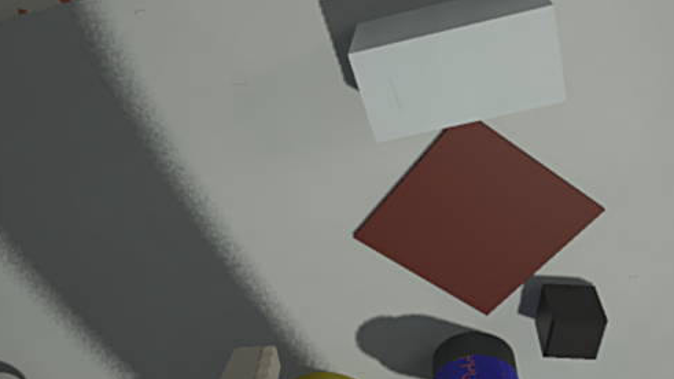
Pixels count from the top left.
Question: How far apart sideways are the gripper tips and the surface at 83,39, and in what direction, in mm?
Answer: left by 138 mm

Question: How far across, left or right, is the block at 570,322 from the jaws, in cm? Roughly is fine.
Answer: right by 6 cm

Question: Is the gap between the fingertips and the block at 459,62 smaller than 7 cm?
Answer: no

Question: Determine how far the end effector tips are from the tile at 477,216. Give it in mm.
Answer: ~164 mm

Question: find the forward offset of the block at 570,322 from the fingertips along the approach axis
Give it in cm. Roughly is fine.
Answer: ~11 cm

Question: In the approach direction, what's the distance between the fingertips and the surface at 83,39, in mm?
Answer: ~150 mm

